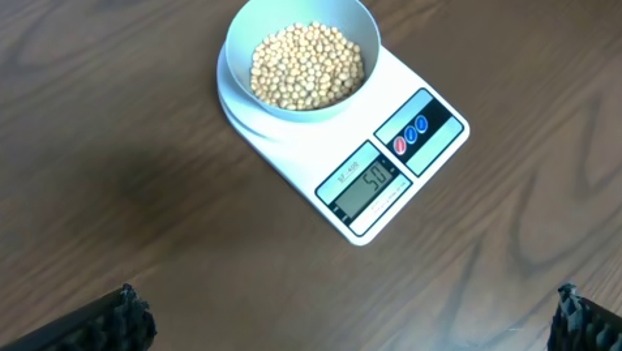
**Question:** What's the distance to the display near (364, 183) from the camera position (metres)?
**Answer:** 0.358 metres or so.

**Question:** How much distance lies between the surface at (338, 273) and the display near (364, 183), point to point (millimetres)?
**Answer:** I get 78 millimetres.

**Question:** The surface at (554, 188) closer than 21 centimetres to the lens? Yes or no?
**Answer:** no

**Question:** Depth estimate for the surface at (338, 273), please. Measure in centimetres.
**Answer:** About 35.4 centimetres from the camera.

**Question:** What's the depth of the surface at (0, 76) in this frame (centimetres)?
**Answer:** 43.1 centimetres.

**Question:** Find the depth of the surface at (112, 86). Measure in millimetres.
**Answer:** Looks like 421 millimetres.

